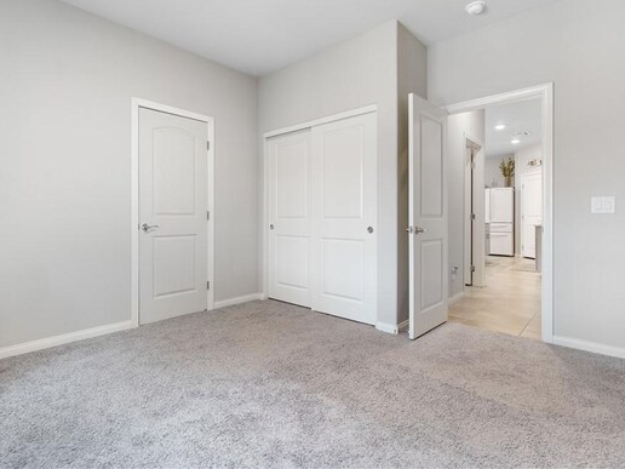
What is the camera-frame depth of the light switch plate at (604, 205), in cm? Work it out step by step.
Opposite edges: (590, 205), (615, 205)
Actual size across the view ~ 18.5 cm
Size in the image = 615 - 590 = 25 px
Focal length ~ 350 px
Depth = focal length * actual size / size in the image = 350 * 18.5 / 25 = 259.0 cm
